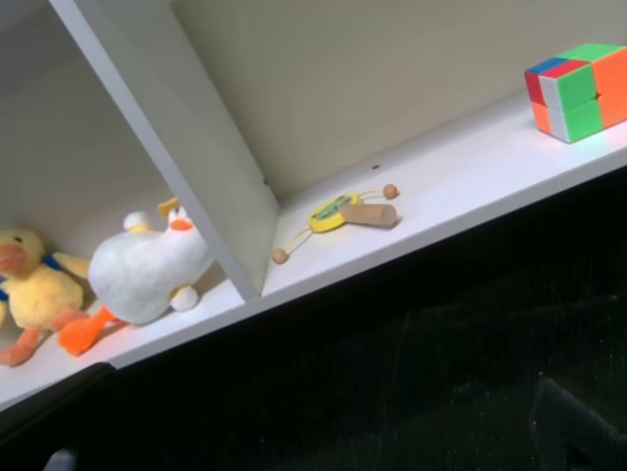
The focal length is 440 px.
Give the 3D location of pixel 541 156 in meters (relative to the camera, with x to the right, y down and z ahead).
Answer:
(0.166, -0.058, 0.315)

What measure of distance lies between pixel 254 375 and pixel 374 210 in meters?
0.19

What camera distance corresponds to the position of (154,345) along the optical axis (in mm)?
347

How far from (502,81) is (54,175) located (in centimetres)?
46.4

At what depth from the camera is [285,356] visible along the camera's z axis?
39.9cm

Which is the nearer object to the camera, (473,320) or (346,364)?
(473,320)

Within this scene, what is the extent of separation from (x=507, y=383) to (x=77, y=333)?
339 millimetres

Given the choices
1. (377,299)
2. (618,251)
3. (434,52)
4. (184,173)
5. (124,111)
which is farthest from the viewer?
(434,52)

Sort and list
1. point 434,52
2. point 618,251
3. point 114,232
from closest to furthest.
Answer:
point 618,251 → point 434,52 → point 114,232

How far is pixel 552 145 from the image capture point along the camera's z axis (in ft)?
1.06

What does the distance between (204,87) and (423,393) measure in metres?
0.31

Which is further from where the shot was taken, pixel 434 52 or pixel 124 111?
pixel 434 52

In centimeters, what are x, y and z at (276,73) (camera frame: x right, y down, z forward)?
(-3.7, -16.2, 44.6)

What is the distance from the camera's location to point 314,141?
1.573 ft

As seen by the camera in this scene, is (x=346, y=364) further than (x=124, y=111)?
Yes

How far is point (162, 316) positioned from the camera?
1.223 ft

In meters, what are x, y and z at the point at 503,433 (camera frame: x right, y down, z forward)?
(0.109, 0.113, 0.246)

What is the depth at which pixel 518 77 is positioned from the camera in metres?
0.45

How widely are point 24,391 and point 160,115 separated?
26.5cm

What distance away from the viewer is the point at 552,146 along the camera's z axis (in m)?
0.32

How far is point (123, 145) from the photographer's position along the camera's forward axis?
436 millimetres

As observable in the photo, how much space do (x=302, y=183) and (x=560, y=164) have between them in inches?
10.84

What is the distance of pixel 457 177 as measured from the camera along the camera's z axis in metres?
0.35
